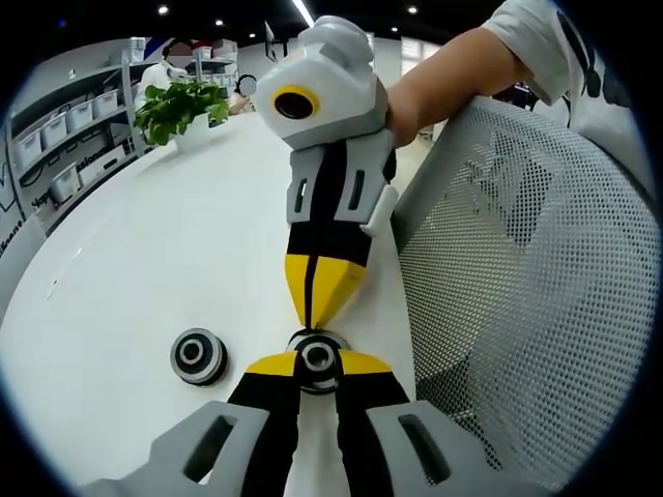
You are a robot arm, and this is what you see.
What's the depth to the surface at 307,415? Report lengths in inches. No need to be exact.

Somewhere near 4 inches.

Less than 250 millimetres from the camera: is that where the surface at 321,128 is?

Yes

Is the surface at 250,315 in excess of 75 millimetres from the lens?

Yes

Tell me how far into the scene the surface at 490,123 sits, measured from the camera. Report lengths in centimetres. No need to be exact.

The surface at 490,123 sits about 14 centimetres away.

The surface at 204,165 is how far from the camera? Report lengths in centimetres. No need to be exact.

About 46 centimetres.

